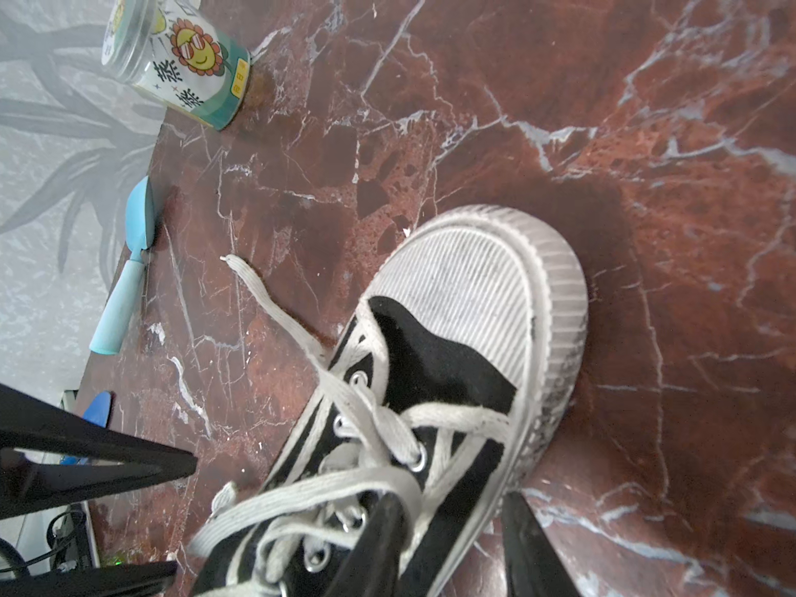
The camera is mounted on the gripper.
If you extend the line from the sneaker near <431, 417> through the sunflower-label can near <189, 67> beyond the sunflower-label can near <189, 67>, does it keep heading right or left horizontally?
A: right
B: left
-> B
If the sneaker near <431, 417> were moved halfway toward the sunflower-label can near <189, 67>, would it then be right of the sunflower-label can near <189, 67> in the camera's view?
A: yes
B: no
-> A
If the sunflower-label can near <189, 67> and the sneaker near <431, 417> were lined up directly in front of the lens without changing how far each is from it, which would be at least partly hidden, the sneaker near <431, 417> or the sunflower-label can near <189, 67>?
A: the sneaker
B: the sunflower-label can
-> B
